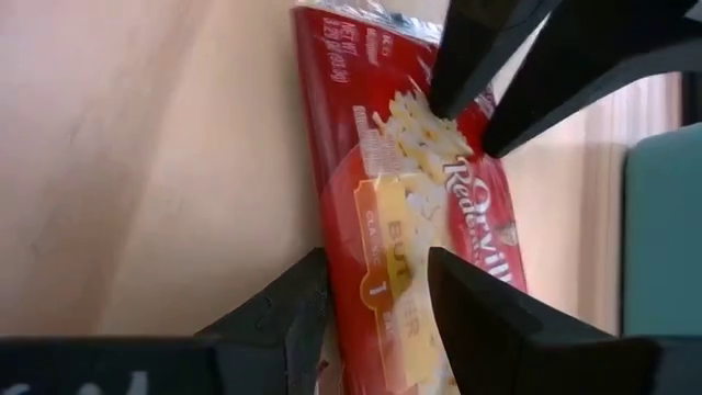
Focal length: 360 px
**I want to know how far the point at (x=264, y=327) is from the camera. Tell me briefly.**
0.06 m or so.

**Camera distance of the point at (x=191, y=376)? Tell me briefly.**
Around 0.04 m.

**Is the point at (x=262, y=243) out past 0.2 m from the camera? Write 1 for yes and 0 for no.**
0

